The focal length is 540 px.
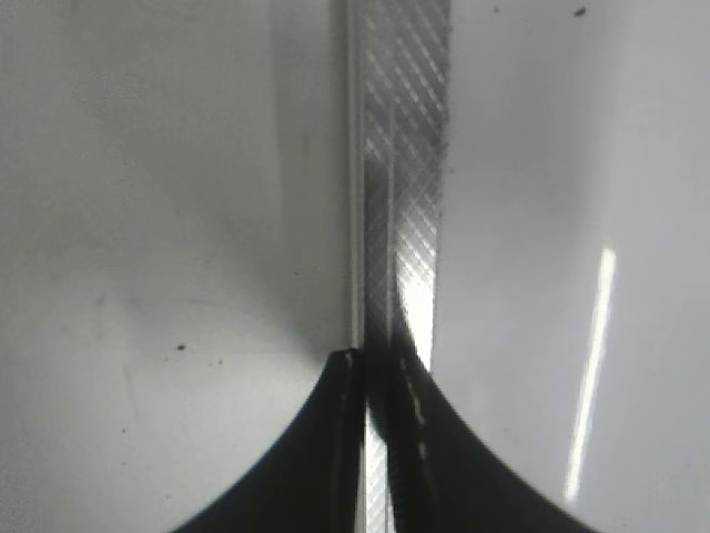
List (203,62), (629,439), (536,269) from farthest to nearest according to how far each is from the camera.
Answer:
(629,439) → (536,269) → (203,62)

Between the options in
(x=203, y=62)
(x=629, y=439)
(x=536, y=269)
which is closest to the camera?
(x=203, y=62)

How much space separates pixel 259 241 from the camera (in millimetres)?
111

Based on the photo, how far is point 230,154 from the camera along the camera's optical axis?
0.340 ft

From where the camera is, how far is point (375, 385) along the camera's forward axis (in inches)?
4.76

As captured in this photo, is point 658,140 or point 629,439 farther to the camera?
point 629,439

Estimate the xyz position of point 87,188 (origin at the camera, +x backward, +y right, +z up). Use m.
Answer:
(-0.101, -0.049, 0.011)

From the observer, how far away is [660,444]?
0.149 m

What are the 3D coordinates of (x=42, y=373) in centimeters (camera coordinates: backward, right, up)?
(-11.3, -6.4, -2.6)

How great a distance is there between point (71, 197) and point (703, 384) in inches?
6.12

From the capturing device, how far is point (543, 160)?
0.112 meters

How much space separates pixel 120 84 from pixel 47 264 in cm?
3.7

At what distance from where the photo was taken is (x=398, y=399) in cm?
9.5

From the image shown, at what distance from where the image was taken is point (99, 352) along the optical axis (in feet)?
0.370

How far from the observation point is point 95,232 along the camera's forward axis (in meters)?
0.105

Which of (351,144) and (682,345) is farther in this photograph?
(682,345)

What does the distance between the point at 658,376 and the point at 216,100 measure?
0.408 ft

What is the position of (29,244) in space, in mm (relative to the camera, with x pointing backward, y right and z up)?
(-104, -61, 1)

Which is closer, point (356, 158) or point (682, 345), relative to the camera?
point (356, 158)

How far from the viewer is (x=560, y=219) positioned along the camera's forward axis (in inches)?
4.62

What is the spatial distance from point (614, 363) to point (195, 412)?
10.0cm

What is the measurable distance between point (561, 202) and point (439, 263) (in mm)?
29

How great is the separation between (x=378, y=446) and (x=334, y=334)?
30 mm
